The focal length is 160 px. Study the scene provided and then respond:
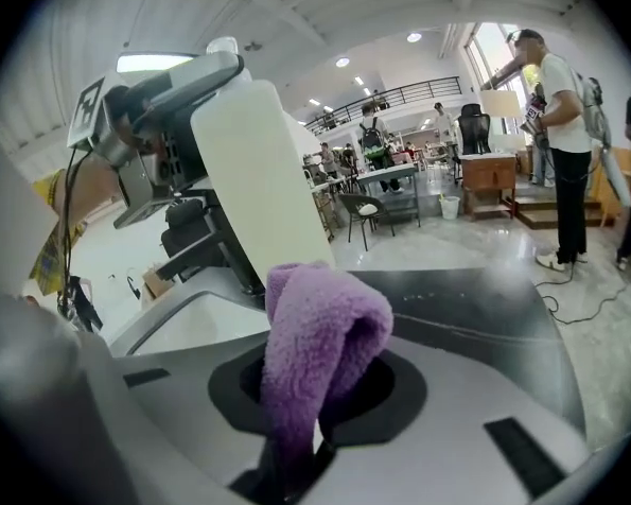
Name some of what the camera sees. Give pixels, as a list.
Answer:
- soap dispenser [253,183]
- purple cloth [322,332]

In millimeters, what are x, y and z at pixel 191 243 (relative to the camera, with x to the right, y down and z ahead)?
(-950, -63, 1053)

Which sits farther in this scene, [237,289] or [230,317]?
[237,289]

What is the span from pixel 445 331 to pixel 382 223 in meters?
2.44

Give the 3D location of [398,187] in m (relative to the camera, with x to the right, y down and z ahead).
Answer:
(1.227, -0.966, 2.111)

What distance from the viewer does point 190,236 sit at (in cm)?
106.5

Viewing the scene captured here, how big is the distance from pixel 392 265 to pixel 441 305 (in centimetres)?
142.5

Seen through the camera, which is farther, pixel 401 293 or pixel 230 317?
pixel 230 317

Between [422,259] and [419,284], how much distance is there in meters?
1.46

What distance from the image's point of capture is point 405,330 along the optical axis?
13.3 cm

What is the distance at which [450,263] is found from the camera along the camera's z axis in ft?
3.75

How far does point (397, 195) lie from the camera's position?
2.01 meters

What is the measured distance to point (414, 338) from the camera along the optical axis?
12.2 cm

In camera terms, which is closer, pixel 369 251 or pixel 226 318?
pixel 226 318

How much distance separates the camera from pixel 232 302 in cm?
28.2

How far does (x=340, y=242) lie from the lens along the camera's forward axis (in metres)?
2.24

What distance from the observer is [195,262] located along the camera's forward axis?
40.07 inches

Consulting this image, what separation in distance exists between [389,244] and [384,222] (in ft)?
2.31
